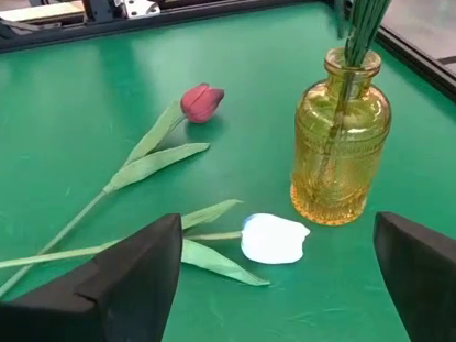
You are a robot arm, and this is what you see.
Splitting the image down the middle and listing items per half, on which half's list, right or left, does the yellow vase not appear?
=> left
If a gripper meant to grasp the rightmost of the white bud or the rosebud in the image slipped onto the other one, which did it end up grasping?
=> the rosebud
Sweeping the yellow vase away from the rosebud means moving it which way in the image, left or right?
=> right
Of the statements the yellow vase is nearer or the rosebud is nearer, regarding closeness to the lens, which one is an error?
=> the rosebud is nearer
